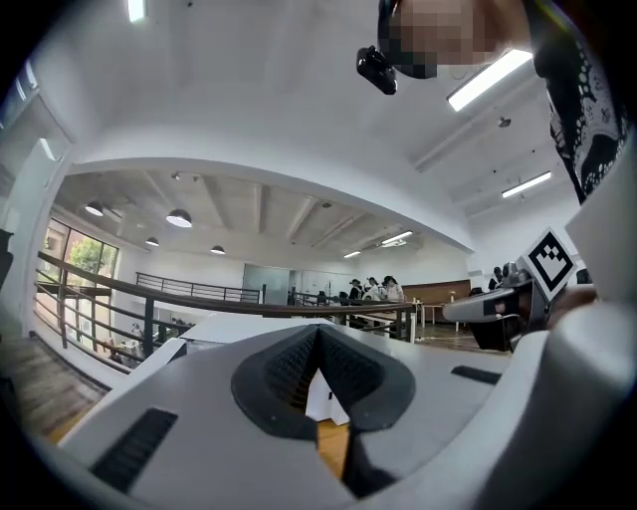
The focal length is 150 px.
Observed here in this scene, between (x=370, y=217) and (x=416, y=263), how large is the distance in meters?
2.317

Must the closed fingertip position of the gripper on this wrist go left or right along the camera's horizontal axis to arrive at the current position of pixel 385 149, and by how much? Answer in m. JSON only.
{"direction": "right", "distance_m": 1.127}

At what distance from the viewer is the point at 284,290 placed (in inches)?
208.90

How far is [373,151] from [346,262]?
12.417ft

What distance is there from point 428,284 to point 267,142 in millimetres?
5324

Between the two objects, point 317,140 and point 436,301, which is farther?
point 436,301

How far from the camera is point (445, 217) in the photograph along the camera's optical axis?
2.466 m

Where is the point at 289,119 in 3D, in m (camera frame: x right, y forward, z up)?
(-0.353, 1.484, 1.670)

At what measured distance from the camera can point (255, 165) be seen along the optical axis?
118.9 cm

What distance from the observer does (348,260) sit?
524.8 cm

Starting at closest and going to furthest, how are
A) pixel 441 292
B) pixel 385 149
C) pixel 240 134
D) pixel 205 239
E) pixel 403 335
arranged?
pixel 240 134
pixel 403 335
pixel 385 149
pixel 441 292
pixel 205 239

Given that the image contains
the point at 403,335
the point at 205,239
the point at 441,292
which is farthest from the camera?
the point at 205,239

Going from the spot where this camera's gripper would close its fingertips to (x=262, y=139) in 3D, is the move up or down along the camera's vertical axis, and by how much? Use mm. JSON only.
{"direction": "up", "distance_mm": 1224}

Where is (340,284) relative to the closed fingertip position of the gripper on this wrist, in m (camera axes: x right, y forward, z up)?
(0.791, 4.933, -1.018)

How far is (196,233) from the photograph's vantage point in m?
4.258

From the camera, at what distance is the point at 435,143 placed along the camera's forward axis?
6.217 feet

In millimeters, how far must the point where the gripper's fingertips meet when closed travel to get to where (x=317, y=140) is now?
2020

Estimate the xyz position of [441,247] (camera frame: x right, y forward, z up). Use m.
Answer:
(3.899, 3.948, 0.178)

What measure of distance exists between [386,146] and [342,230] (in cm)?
286.9

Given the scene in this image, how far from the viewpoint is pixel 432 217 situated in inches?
86.85

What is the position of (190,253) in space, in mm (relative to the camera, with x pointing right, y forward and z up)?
(-4185, 4093, -11)

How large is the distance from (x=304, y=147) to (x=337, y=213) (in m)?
2.735

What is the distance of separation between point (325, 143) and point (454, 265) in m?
4.704

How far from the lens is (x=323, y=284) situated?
5.065 meters

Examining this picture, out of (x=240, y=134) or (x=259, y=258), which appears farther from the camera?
(x=259, y=258)

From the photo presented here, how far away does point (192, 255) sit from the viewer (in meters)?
4.113

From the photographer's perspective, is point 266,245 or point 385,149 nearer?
point 385,149
